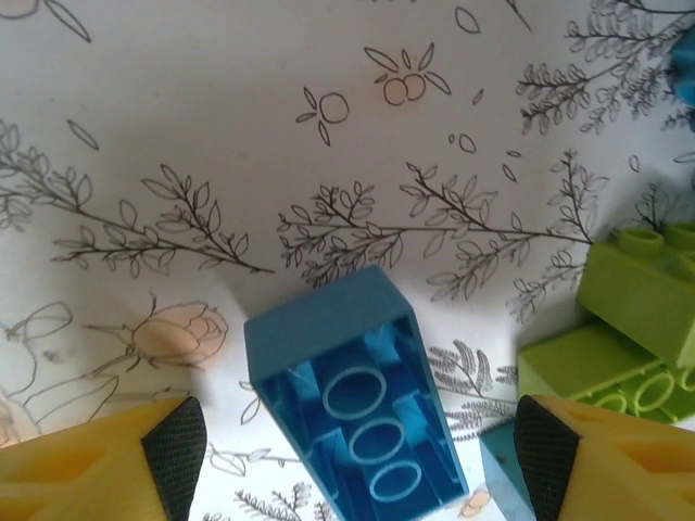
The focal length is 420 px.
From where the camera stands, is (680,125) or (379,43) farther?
(680,125)

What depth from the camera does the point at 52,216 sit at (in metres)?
0.075

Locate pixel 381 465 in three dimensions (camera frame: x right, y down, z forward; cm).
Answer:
(0.7, 4.7, 9.6)

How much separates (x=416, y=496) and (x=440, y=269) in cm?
5.7

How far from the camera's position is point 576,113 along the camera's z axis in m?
0.096

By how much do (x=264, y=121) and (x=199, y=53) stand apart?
0.049ft

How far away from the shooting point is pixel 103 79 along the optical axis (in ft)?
0.224

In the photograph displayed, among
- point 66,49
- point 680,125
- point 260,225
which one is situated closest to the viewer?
point 66,49

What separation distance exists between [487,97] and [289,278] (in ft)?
0.187

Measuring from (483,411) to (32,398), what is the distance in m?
0.119

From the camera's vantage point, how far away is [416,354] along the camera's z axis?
0.274 feet

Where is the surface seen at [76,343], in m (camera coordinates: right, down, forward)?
(-0.056, 0.017, 0.086)

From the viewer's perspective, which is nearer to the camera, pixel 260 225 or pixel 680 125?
pixel 260 225

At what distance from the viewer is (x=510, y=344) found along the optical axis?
0.404 ft

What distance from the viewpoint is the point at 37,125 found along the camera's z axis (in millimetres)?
68

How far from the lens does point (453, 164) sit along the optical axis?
0.305 ft

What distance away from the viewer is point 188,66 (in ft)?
0.233
